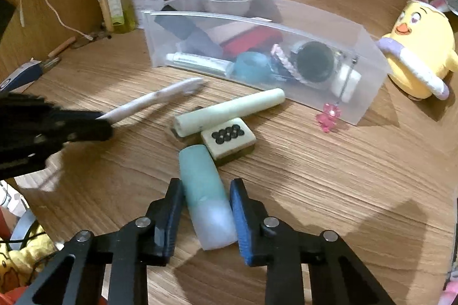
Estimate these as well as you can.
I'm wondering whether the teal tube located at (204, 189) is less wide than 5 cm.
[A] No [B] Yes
[B] Yes
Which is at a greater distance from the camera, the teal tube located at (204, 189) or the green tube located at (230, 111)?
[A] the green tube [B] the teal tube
[A] the green tube
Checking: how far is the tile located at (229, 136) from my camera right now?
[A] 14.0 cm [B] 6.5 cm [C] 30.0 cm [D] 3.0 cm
[A] 14.0 cm
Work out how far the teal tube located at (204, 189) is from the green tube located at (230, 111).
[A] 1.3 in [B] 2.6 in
[B] 2.6 in
